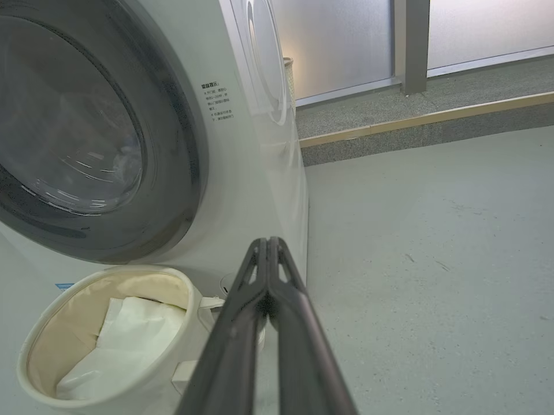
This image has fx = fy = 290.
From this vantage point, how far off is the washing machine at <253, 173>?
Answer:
~42 cm
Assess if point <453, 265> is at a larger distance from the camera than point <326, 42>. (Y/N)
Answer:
N
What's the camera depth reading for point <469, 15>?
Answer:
~107 cm
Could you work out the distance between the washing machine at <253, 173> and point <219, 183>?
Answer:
~6 cm
